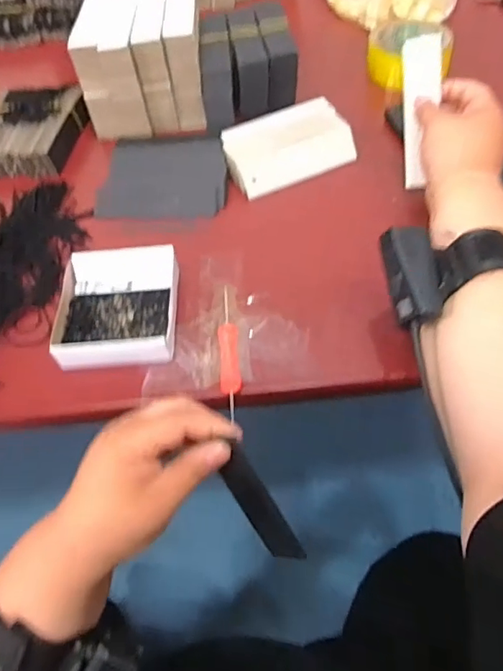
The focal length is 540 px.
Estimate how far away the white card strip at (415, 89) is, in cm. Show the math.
Opposite edges: (421, 34), (421, 188)
Physical size ~ 14.1 cm
Size in pixels = 188 - 34 = 154 px
Depth = focal length * physical size / size in pixels = 540 * 14.1 / 154 = 49.4 cm
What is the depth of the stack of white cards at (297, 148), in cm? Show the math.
Opposite edges: (229, 169), (349, 125)
Physical size ~ 13.7 cm
Size in pixels = sqrt((349 - 229)**2 + (169 - 125)**2) = 128 px
Depth = focal length * physical size / size in pixels = 540 * 13.7 / 128 = 57.8 cm
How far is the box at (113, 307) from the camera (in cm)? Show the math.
Opposite edges: (57, 307), (177, 307)
Physical size ~ 10.4 cm
Size in pixels = 177 - 57 = 120 px
Depth = focal length * physical size / size in pixels = 540 * 10.4 / 120 = 46.8 cm
